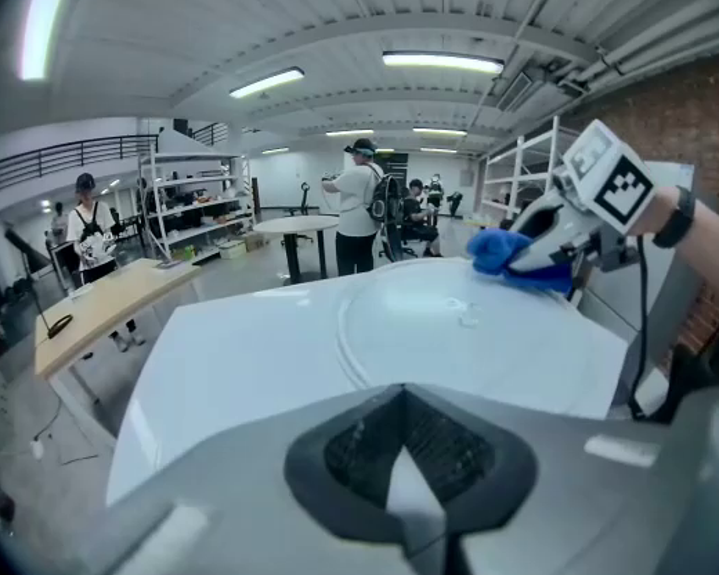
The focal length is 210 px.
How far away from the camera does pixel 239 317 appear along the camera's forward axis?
0.678 feet

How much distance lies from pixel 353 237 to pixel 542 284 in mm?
1750

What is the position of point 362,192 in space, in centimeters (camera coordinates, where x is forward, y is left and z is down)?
(166.2, -1.5, -80.3)

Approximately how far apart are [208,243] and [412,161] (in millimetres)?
4917

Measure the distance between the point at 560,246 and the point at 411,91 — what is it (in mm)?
4100

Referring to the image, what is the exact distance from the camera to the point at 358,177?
5.274 ft

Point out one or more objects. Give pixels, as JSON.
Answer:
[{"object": "plate", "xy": [454, 328]}]

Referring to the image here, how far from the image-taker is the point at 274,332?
0.188 meters

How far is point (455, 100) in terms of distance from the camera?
242.4 cm

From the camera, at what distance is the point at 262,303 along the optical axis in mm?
226

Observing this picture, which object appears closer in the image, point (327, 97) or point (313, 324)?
point (313, 324)

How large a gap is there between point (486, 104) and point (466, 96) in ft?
1.146

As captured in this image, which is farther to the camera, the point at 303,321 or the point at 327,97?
the point at 327,97

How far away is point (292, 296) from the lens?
23.7cm

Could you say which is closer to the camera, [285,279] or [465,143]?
[285,279]

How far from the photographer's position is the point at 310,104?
3162 mm

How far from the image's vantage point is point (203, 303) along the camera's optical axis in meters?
0.227

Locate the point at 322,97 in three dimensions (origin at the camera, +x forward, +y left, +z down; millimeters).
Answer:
(3037, 808, -3494)
